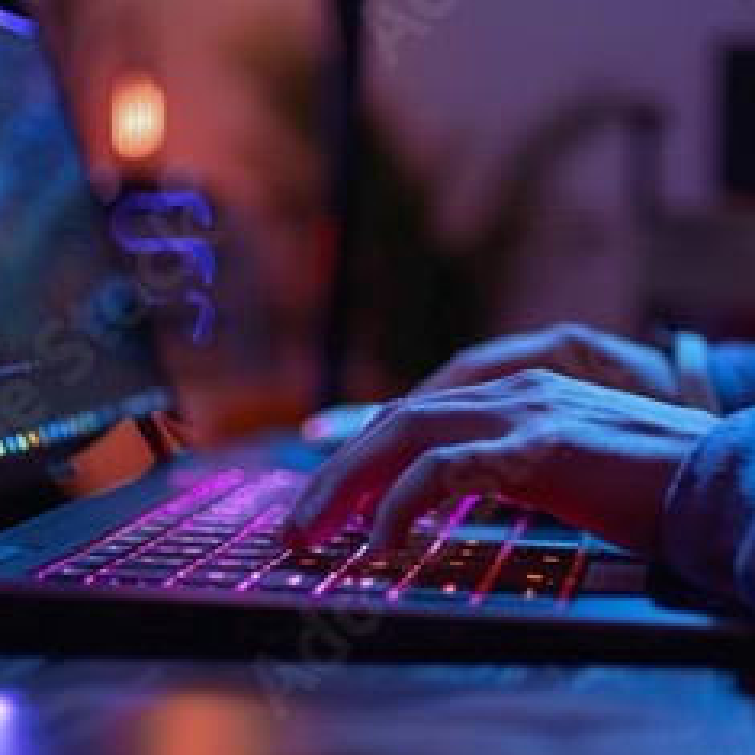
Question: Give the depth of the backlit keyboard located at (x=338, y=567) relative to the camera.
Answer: Roughly 80.4 cm.

